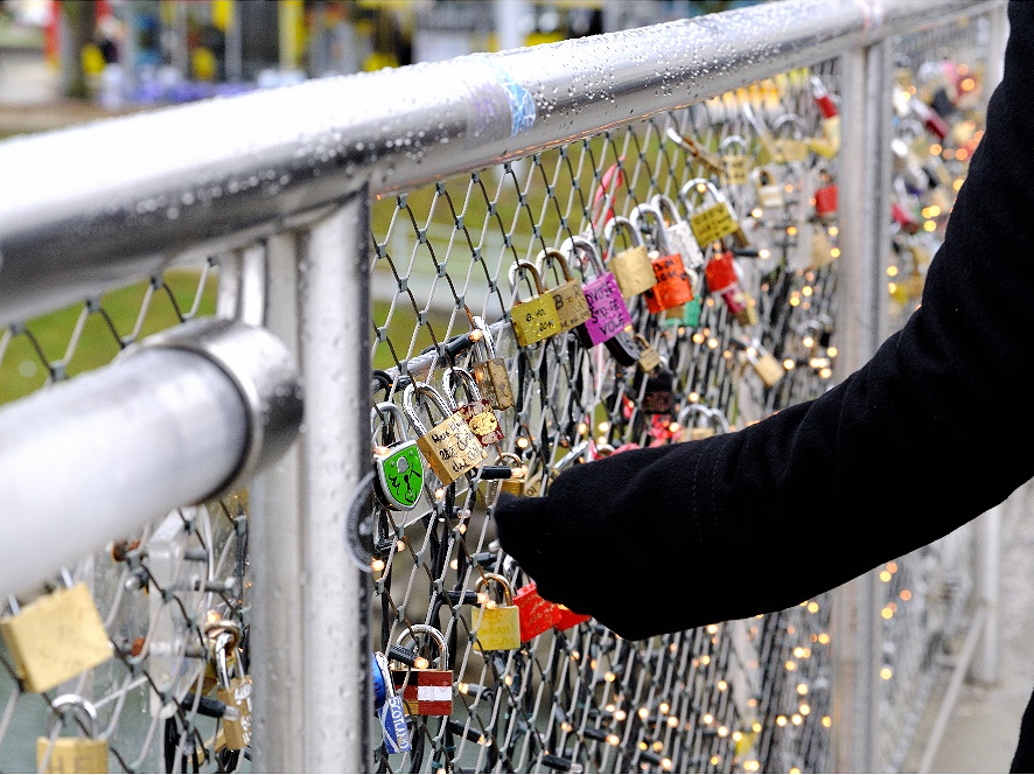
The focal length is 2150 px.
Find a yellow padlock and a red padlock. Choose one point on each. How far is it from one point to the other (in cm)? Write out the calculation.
Yellow padlock: pixel (56, 639), depth ≈ 87.6 cm
Red padlock: pixel (666, 278), depth ≈ 154.6 cm
Gap across the image ≈ 34.1 cm
Depth gap = 154.6 - 87.6 = 67.0 cm
Distance = sqrt(gap across the image^2 + depth gap^2) = sqrt(34.1^2 + 67.0^2) = 75.2 cm
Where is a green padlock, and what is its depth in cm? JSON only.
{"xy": [397, 463], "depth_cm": 114.7}
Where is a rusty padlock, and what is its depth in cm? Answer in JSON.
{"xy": [442, 437], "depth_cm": 119.9}
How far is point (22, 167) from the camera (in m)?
0.799
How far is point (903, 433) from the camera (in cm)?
107.5
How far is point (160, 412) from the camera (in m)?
0.844
